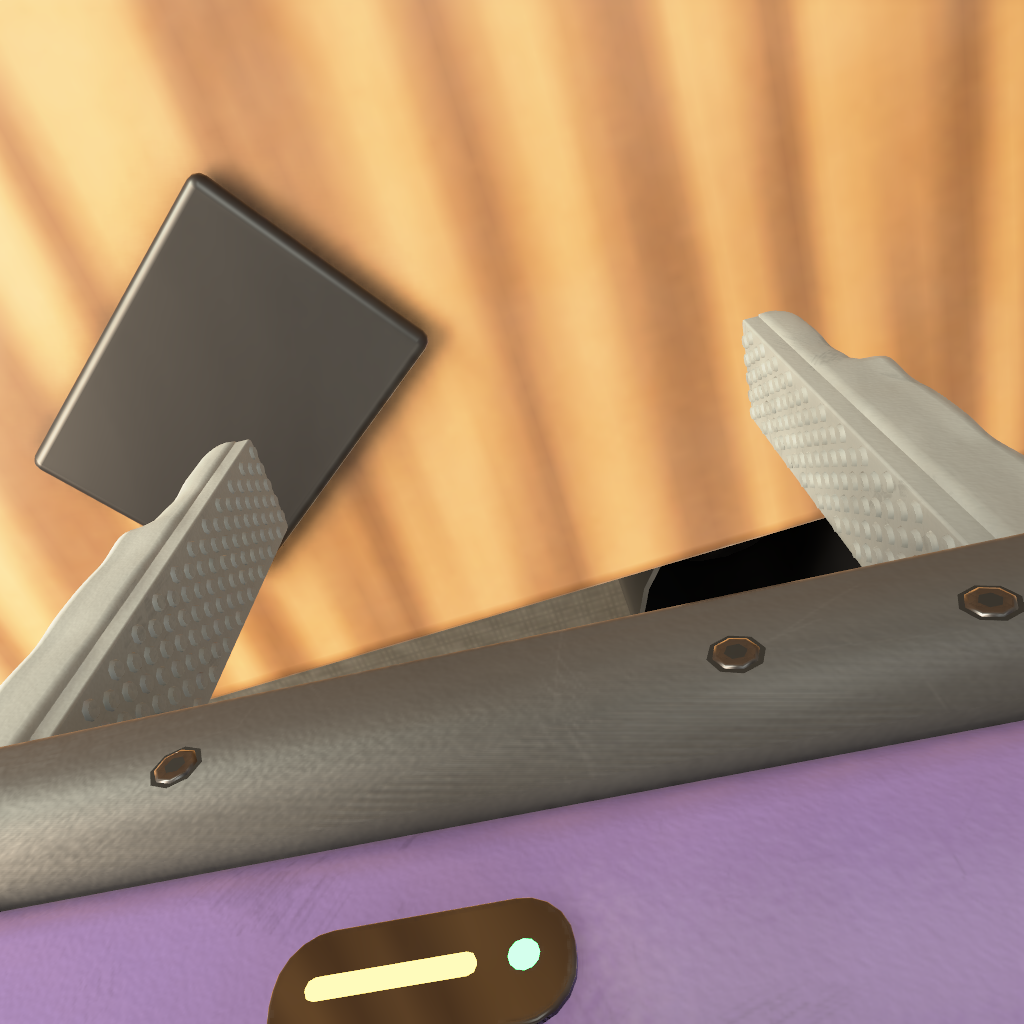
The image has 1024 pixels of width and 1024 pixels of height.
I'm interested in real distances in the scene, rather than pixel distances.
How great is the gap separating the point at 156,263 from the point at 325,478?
0.08 metres

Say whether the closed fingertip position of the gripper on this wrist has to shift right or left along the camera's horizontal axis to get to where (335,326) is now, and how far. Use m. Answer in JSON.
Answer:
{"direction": "left", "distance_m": 0.050}

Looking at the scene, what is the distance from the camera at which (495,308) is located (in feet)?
0.82

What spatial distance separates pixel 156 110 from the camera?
0.22m

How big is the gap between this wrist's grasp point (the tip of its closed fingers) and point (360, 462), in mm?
99

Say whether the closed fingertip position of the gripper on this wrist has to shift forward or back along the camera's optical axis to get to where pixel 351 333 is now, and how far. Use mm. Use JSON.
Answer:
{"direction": "forward", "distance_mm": 58}

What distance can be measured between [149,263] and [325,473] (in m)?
0.08

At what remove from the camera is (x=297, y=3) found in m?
0.21

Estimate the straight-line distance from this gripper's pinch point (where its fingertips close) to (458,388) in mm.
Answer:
80

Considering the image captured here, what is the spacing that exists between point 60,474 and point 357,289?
114mm

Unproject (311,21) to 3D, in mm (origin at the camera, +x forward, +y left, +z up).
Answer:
(213, 52, 128)

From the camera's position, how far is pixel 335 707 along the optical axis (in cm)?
7.5

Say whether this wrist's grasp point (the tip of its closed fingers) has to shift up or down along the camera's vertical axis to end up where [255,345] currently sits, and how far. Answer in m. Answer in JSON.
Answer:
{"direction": "up", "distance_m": 0.031}

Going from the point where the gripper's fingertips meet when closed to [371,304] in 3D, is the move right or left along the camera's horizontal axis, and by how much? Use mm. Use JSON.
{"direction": "left", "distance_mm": 39}

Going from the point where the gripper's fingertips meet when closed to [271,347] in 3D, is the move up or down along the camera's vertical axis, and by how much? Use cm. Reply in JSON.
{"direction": "up", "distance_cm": 3.0}

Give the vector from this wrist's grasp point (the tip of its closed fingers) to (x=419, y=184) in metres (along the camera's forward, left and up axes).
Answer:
(0.048, 0.024, 0.075)

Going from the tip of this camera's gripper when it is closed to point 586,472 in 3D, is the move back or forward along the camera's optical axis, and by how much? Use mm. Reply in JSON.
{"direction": "forward", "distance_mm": 93}

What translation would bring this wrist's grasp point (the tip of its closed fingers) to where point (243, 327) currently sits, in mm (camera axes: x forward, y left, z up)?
(56, 77, 36)

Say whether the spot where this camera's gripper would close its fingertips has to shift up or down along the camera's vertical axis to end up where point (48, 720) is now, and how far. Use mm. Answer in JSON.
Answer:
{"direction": "down", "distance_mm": 46}

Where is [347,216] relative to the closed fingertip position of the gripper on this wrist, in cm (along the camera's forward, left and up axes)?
(5.1, 4.5, 6.7)
